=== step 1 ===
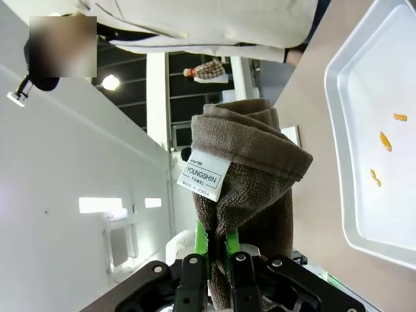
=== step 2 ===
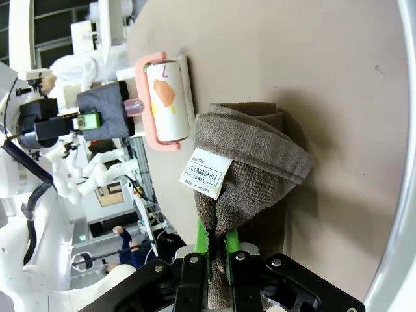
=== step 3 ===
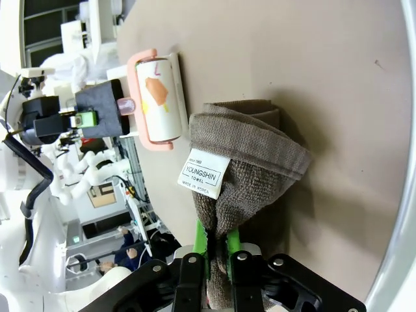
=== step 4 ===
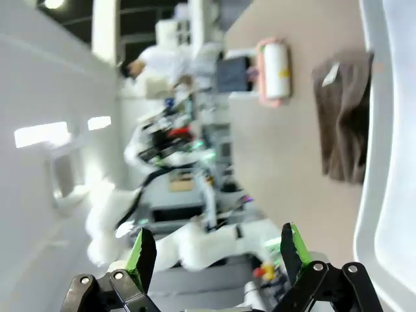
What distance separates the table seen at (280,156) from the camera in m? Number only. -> 0.513
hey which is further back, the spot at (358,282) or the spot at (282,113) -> spot at (282,113)
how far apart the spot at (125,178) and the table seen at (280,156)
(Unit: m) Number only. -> 5.160
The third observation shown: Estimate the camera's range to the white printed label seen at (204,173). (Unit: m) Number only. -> 0.121
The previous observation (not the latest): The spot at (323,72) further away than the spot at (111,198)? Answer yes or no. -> no
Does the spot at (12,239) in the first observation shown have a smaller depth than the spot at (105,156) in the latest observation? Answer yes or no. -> yes
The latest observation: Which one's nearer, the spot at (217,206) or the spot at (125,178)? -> spot at (217,206)
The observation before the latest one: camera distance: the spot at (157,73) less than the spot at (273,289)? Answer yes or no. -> no
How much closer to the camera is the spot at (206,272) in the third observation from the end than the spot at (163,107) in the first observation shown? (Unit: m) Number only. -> 5.136
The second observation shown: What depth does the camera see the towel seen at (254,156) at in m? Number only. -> 0.114
